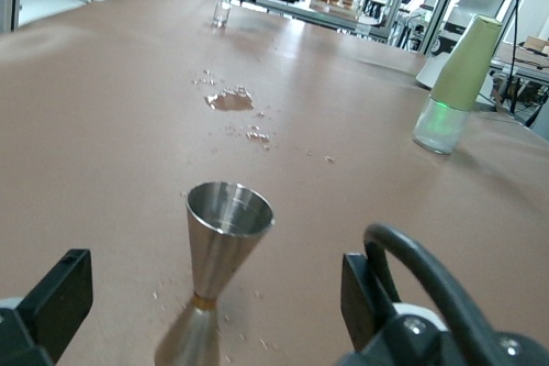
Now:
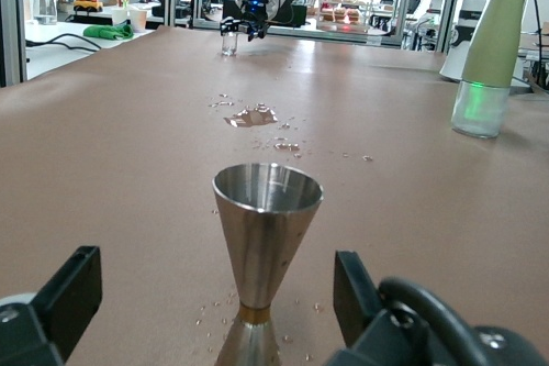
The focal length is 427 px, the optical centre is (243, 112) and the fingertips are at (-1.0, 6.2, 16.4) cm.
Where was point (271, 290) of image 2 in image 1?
[220, 287]
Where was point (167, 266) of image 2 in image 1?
[135, 241]
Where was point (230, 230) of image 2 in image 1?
[194, 240]
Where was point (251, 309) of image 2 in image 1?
[202, 298]
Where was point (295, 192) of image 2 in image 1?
[253, 212]
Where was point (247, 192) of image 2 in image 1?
[213, 204]
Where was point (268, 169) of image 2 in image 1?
[234, 188]
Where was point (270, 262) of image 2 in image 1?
[223, 269]
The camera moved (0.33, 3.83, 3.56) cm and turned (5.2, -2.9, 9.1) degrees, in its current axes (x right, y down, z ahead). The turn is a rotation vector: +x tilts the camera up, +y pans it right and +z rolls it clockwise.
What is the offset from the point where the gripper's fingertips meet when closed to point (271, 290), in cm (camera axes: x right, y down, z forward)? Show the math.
Same point in image 1: (220, 287)
Lens distortion: small
Without the rotation = (220, 287) rotated by (-5.2, 2.9, -9.1) degrees = (273, 334)
Parallax in y = 334 - 290 = 44 px
Pixels from centre = 334 - 112 = 222 px
Depth = (focal length * move down - pixels from centre * move ahead) / parallax = (427 * 3.83 - 222 * 3.56) / 44 = (1635.41 - 790.32) / 44 = 845.09 / 44 = 19.2 cm
Right of the camera = (x - centre x) * depth / focal length = (271 - 243) * 19.2 / 427 = 1.3 cm
Down from the camera = (y - centre y) * depth / focal length = (290 - 112) * 19.2 / 427 = 8.0 cm
From the fingertips = (right, down, depth) - fingertips = (1.3, 8.0, 19.2) - (-1.0, 6.2, 16.4) = (2.3, 1.8, 2.8) cm
Would closing now pinch that exact spot? no
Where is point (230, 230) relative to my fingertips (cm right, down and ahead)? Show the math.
Same point in image 1: (194, 240)
Lens distortion: small
Without the rotation = (194, 240) rotated by (-5.2, 2.9, -9.1) degrees = (239, 288)
Parallax in y = 288 - 230 = 58 px
Pixels from centre = 288 - 112 = 176 px
Depth = (focal length * move down - pixels from centre * move ahead) / parallax = (427 * 3.83 - 176 * 3.56) / 58 = (1635.41 - 626.56) / 58 = 1008.85 / 58 = 17.4 cm
Right of the camera = (x - centre x) * depth / focal length = (230 - 243) * 17.4 / 427 = -0.5 cm
Down from the camera = (y - centre y) * depth / focal length = (230 - 112) * 17.4 / 427 = 4.8 cm
From the fingertips = (right, down, depth) - fingertips = (-0.5, 4.8, 17.4) - (-1.0, 6.2, 16.4) = (0.5, -1.4, 1.0) cm
Would closing now pinch that exact spot? maybe
